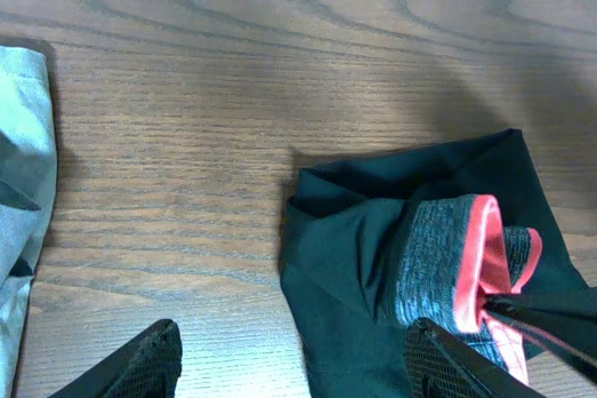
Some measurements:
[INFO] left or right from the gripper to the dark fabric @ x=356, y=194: Right
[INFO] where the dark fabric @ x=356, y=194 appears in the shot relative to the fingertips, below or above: Above
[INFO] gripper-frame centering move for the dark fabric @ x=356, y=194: 4 cm to the right / 4 cm down
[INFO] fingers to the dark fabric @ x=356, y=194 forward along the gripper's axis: 17 cm
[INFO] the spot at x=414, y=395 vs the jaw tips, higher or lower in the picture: Lower
